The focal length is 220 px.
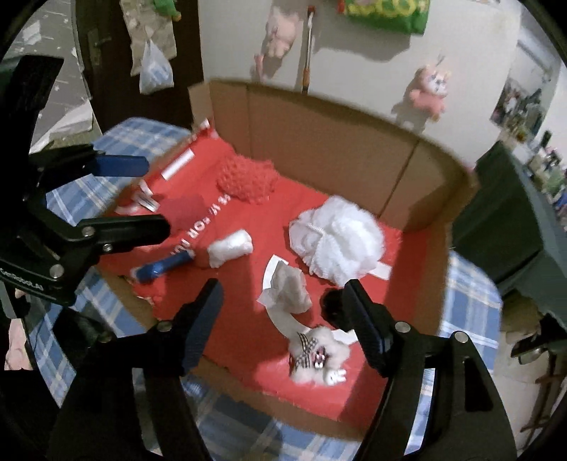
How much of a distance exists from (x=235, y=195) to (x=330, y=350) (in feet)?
0.718

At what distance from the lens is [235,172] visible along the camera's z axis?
25.6 cm

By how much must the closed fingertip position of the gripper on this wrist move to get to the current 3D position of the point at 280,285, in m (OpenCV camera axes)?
(-0.003, 0.022, 0.082)

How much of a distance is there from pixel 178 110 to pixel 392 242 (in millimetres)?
1542

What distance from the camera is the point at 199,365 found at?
151 millimetres

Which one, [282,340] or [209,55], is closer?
[282,340]

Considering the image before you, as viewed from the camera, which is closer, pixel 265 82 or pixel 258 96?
pixel 258 96

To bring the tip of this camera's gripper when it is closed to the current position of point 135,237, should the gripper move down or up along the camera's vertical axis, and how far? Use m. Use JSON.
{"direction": "up", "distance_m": 0.031}

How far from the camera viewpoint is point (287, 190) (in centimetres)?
30.8

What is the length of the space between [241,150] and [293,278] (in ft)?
0.707

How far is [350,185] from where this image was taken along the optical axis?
0.273 meters

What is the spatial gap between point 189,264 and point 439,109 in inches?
41.98

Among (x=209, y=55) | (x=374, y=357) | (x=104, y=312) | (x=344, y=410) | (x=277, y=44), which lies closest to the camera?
(x=374, y=357)

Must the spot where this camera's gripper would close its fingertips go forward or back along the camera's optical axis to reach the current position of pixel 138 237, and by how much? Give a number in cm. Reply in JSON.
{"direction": "back", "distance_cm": 3.2}

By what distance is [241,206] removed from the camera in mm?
289

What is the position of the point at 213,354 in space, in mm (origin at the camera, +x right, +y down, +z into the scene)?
(-65, 122, 176)

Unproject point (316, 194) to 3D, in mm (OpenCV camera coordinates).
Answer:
(50, -45, 307)

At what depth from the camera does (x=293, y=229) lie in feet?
0.782

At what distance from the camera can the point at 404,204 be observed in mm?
244

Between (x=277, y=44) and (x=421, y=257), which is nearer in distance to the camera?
(x=421, y=257)

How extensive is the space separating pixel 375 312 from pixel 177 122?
64.30 inches

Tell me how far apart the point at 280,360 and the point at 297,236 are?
0.427 ft

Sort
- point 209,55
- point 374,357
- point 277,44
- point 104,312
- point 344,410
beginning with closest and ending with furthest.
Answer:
point 374,357
point 344,410
point 104,312
point 277,44
point 209,55

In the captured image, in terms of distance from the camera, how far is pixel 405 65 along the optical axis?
0.662 m

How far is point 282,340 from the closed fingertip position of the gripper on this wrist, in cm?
10.0

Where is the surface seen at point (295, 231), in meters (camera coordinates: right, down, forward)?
(0.015, 0.005, 0.236)

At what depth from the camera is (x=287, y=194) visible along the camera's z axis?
0.998ft
